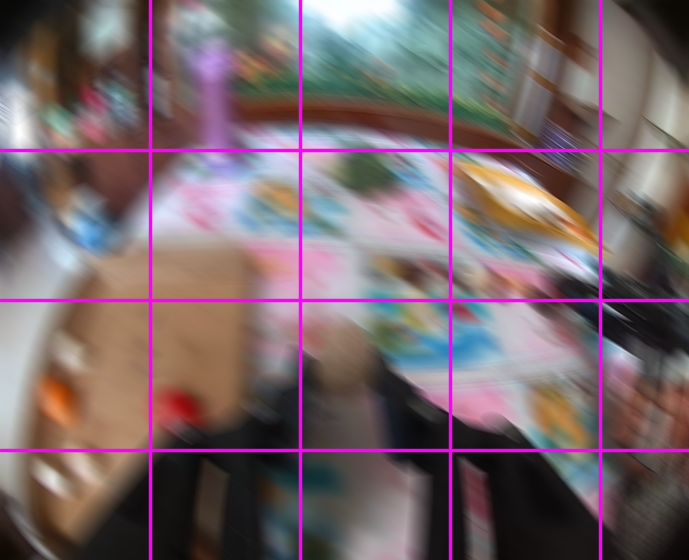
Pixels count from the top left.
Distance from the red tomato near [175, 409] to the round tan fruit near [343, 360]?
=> ~12 cm
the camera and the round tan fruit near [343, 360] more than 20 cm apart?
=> No
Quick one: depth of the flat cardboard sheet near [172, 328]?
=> ~19 cm
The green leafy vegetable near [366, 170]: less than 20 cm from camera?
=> No
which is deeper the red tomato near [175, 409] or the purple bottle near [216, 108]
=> The purple bottle
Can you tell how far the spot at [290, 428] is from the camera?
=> ~7 cm
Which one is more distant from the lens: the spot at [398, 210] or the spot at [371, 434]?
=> The spot at [398, 210]
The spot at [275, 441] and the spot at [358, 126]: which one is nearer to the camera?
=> The spot at [275, 441]
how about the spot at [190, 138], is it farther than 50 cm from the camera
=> Yes
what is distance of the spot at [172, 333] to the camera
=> ~19 cm
